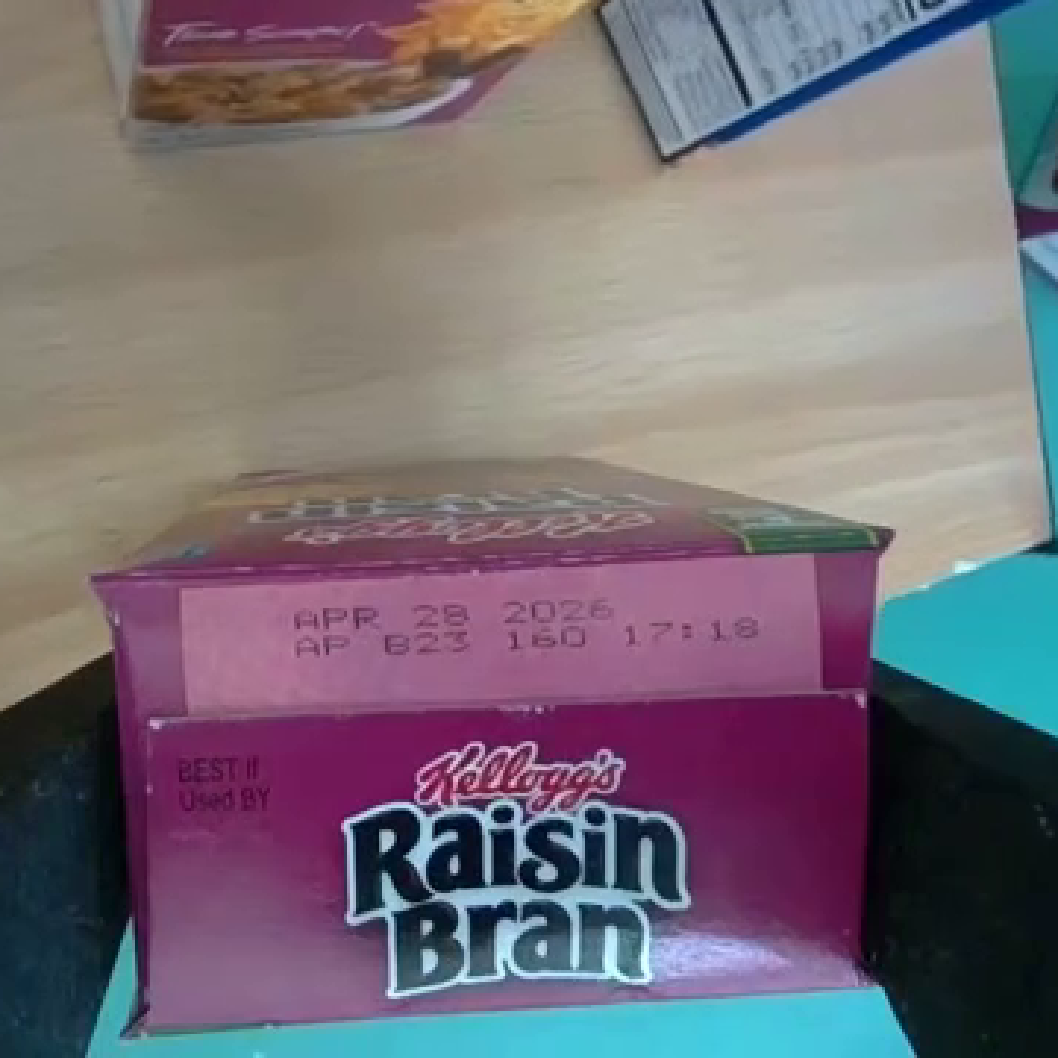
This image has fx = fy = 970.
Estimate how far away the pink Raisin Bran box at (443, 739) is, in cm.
8.7
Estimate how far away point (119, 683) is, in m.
0.09
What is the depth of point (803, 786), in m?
0.09
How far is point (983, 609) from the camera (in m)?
0.34
